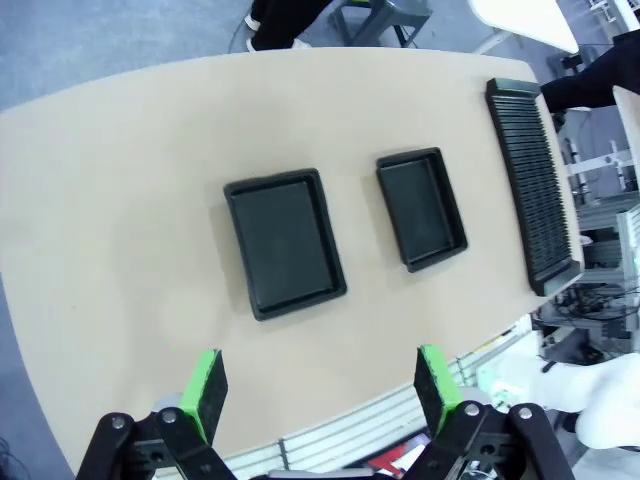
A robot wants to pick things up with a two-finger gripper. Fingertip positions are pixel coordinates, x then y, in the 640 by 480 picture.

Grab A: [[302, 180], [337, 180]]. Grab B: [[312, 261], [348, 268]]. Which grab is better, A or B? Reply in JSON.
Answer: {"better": "B", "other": "finger_hits_object"}

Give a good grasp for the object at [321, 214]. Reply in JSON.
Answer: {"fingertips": [[309, 236], [335, 227]]}

